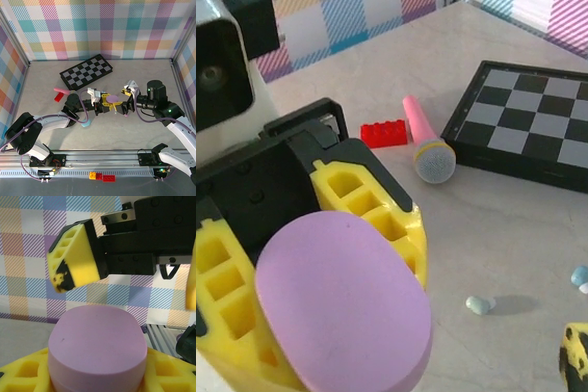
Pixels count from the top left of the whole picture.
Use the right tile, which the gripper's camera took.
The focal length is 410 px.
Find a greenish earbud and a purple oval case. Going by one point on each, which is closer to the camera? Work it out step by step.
Greenish earbud: at (479, 304), depth ~ 39.1 cm
Purple oval case: at (342, 312), depth ~ 10.5 cm
Depths: 10.5 < 39.1
Closer to the camera: purple oval case
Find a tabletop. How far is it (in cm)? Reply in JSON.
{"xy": [530, 222], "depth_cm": 45.8}
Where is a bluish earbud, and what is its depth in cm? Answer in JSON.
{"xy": [582, 277], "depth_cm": 39.3}
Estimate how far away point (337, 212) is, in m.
0.127
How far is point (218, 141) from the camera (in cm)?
16.3
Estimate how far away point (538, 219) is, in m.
0.459
